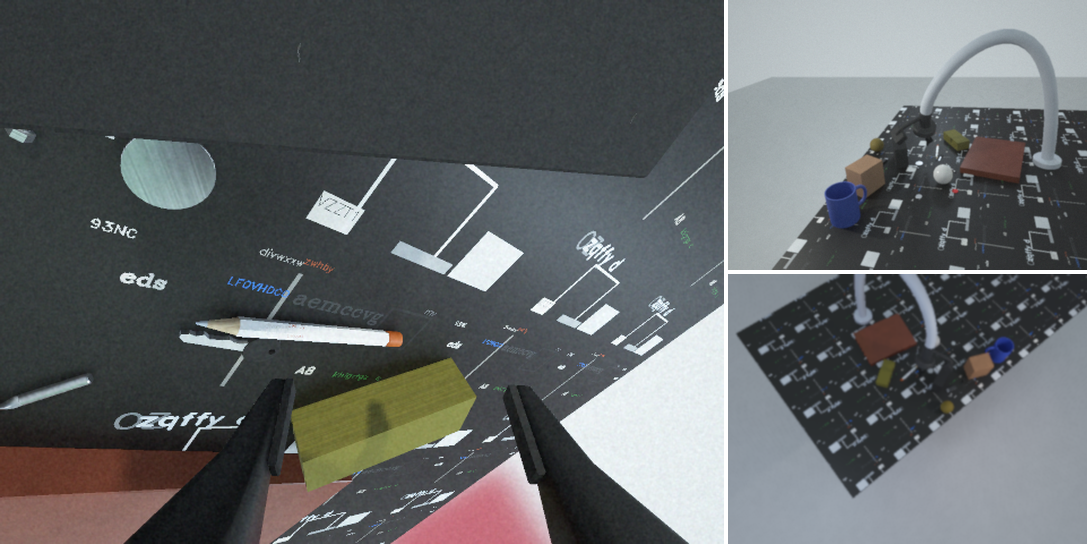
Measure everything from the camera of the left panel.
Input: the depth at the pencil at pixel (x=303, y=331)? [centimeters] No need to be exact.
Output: Around 18 cm.
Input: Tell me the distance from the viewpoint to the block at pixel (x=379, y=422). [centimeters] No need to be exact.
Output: Roughly 23 cm.
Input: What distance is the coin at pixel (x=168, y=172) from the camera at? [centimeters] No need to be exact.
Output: Roughly 11 cm from the viewpoint.
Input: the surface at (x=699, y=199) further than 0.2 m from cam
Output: Yes.
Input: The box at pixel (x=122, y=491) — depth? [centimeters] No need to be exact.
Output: Close to 18 cm.
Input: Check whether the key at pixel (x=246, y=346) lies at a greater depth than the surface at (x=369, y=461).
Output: No.
